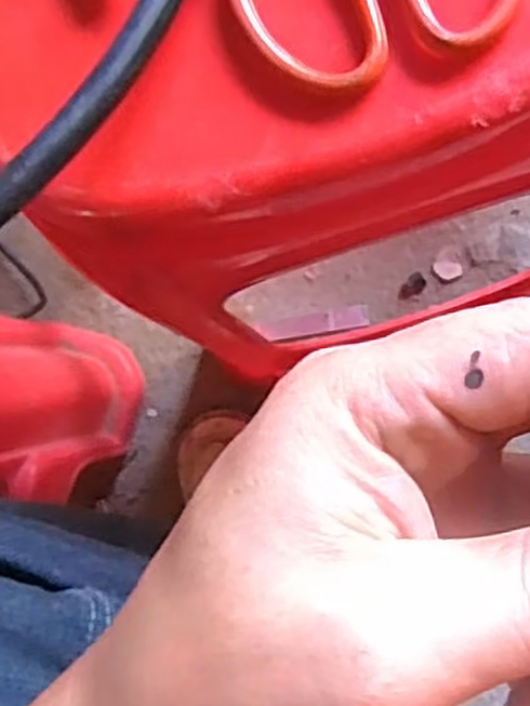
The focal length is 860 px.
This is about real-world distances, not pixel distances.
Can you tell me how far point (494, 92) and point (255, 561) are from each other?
18.3cm

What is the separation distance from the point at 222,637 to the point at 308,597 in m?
0.017

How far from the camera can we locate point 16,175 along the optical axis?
10.46 inches

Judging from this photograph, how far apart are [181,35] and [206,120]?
29 mm

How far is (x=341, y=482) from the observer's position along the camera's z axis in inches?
5.90

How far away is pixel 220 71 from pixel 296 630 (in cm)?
19.9

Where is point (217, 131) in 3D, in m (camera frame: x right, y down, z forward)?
(-0.014, -0.072, 0.284)

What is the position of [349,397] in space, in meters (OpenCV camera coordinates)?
(0.016, 0.008, 0.154)

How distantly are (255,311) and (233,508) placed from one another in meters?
0.570

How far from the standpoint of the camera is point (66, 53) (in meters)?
0.299

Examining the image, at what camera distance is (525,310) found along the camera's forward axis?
0.492ft

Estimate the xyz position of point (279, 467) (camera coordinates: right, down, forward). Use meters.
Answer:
(0.003, 0.020, 0.152)

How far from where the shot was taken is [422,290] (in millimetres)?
686

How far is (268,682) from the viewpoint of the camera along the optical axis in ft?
0.468

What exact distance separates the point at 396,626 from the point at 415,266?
1.872 ft

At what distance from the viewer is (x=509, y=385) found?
0.485ft

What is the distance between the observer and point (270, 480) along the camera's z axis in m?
0.152

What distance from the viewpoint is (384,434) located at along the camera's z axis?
0.152 meters
